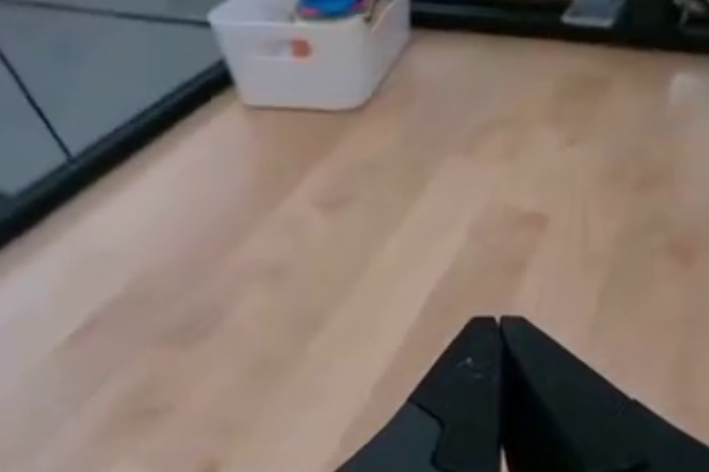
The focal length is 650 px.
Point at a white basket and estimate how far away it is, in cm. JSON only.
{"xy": [312, 65], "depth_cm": 56.5}
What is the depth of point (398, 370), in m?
0.349
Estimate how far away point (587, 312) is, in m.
0.374
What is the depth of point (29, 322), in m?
0.394
